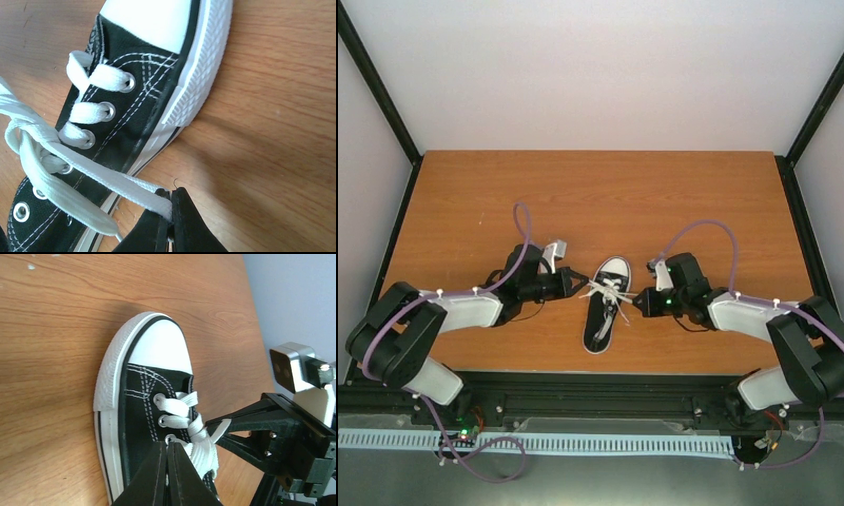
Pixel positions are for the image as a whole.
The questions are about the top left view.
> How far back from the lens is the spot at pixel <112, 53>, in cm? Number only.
10.2
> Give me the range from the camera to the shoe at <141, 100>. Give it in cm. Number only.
9.9
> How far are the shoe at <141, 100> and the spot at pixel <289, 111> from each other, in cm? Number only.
6.9
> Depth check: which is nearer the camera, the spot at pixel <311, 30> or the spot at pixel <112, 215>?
spot at pixel <311, 30>
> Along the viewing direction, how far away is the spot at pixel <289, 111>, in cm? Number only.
9.4
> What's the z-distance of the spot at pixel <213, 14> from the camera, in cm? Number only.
8.8
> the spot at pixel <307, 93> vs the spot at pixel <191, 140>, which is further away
spot at pixel <191, 140>
